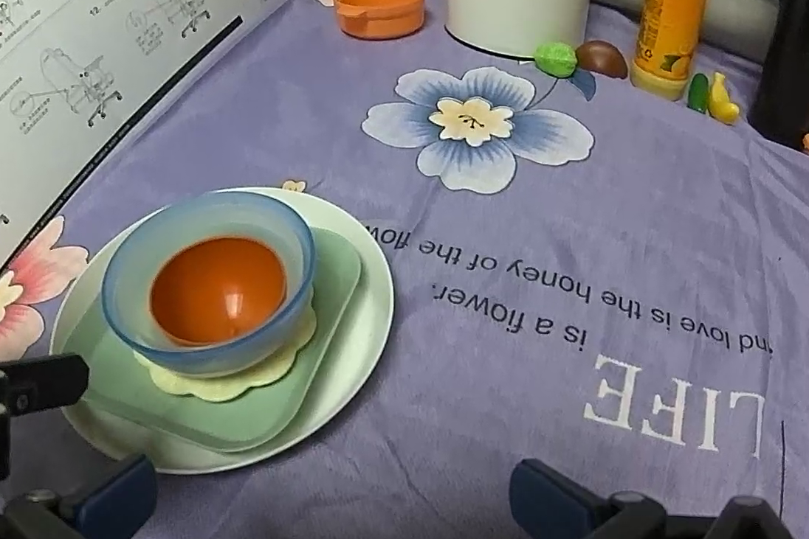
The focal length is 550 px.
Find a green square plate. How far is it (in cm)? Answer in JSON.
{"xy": [238, 424], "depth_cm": 24.9}
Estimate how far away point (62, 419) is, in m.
0.270
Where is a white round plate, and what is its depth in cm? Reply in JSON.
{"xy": [357, 344], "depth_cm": 25.9}
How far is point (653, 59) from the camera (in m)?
0.365
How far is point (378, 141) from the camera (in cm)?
37.7
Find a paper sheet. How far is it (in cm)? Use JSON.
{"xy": [5, 15], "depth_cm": 35.1}
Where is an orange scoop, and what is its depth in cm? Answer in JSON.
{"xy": [218, 287], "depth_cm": 26.7}
